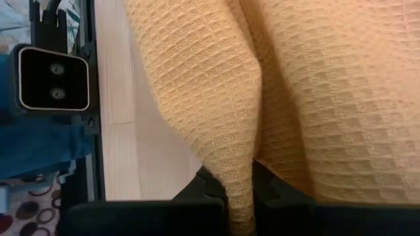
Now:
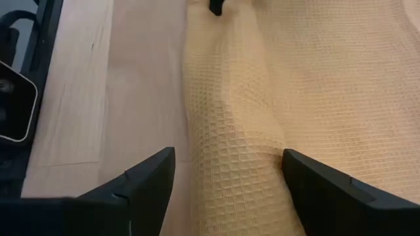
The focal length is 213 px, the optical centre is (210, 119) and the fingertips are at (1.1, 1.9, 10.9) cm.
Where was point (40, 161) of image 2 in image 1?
[105, 121]
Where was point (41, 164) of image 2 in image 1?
[106, 124]
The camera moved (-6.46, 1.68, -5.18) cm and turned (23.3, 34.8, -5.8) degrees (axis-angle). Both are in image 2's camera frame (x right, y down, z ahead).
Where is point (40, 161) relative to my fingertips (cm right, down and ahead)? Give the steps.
In image 1: (105, 121)
Lens distortion: small
With the camera's turn undone = (105, 121) rotated by (-23.3, -34.8, 5.8) degrees = (-226, 229)
Disparity in x = -226 − 40 = -266 px
Pixels from centre = -226 − 210 = -436 px
Depth = (focal length × move right − pixels from centre × move ahead) ÷ disparity = (213 × (-6.46) − (-436) × (-5.18)) ÷ (-266) = (-1375.98 − 2258.48) ÷ (-266) = -3634.46 ÷ (-266) = 13.7 cm
Right of the camera ≈ -11.1 cm
Down from the camera ≈ 2.8 cm
From the fingertips = (right, down, depth) − fingertips = (-11.1, 2.8, 13.7) − (1.1, 1.9, 10.9) = (-12.2, 0.9, 2.8) cm
Would the fingertips close on that exact spot? no
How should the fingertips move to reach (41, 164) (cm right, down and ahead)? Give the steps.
In image 1: (106, 124)
Lens distortion: small
With the camera's turn undone = (106, 124) rotated by (-23.3, -34.8, 5.8) degrees = (-227, 236)
Disparity in x = -227 − 41 = -268 px
Pixels from centre = -227 − 210 = -437 px
Depth = (focal length × move right − pixels from centre × move ahead) ÷ disparity = (213 × (-6.46) − (-437) × (-5.18)) ÷ (-268) = (-1375.98 − 2263.66) ÷ (-268) = -3639.64 ÷ (-268) = 13.6 cm
Right of the camera ≈ -11.0 cm
Down from the camera ≈ 2.9 cm
From the fingertips = (right, down, depth) − fingertips = (-11.0, 2.9, 13.6) − (1.1, 1.9, 10.9) = (-12.1, 1.0, 2.7) cm
Would the fingertips close on that exact spot? no
